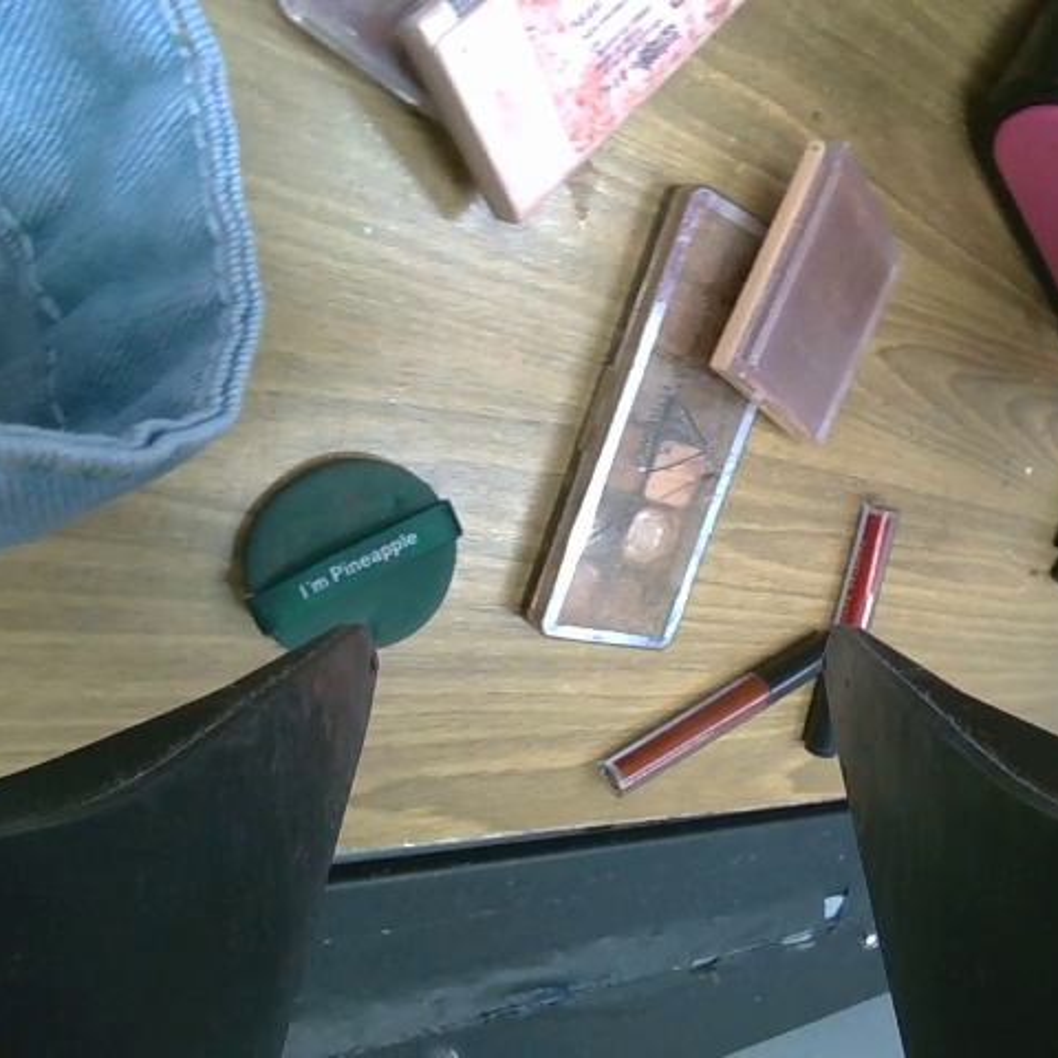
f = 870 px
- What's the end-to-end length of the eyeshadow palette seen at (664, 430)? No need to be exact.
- 13 cm
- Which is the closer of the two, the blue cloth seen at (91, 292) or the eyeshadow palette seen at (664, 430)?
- the blue cloth
